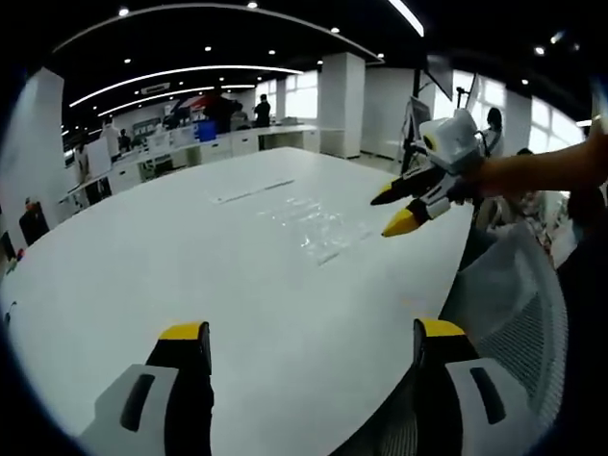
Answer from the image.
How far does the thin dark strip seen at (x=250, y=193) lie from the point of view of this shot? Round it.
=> 62 centimeters
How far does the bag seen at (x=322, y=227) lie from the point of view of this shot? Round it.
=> 45 centimeters
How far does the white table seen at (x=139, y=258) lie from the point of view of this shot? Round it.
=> 33 centimeters
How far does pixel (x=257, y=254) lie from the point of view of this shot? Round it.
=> 37 centimeters
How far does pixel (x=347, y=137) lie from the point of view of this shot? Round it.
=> 435 centimeters
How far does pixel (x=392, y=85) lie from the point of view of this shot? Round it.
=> 372 centimeters
